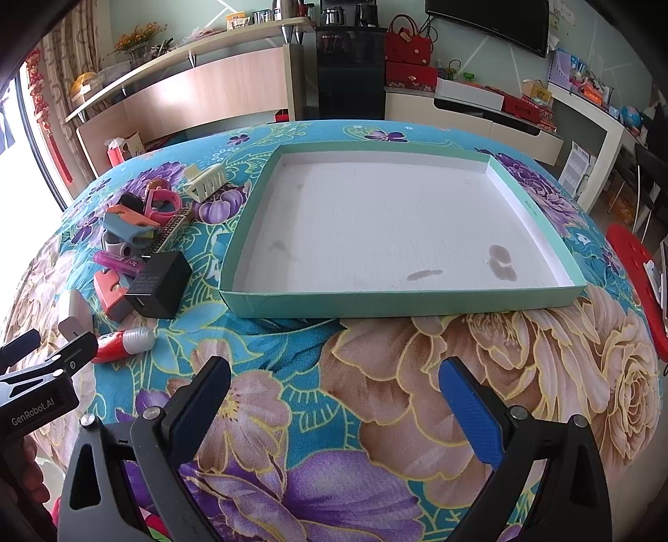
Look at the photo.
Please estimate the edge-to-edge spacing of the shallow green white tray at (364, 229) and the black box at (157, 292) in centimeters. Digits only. 4
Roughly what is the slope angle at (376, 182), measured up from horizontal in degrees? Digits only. 1
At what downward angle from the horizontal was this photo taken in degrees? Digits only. 49
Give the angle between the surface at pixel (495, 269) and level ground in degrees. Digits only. 0
